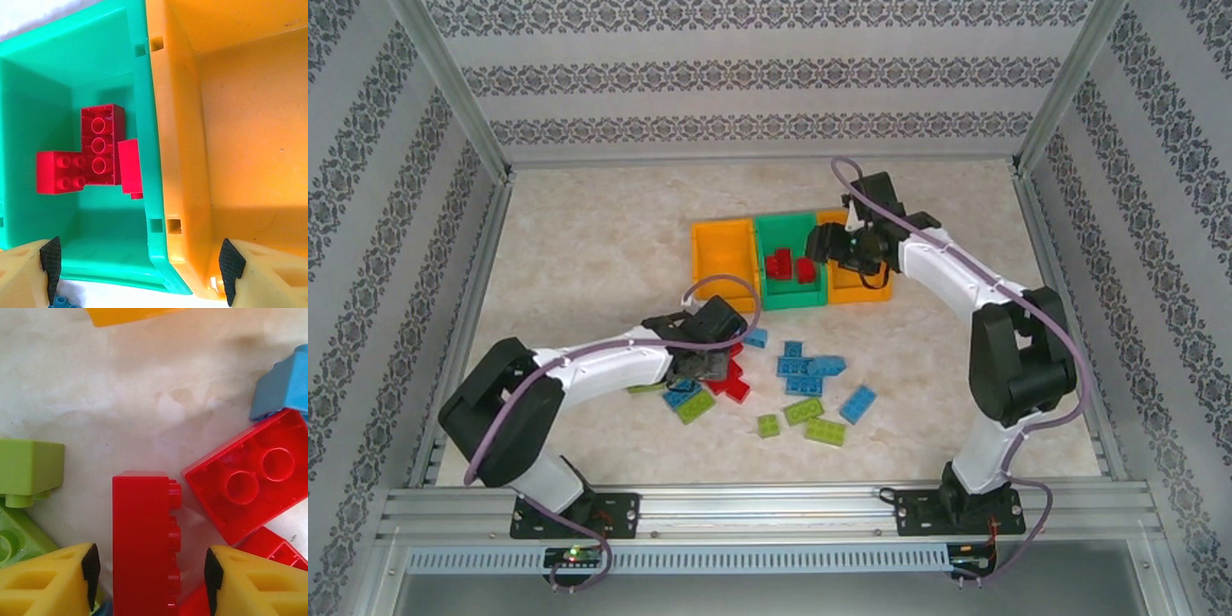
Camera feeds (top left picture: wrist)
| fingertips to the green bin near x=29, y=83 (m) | 0.085 left / 0.038 up / 0.134 forward |
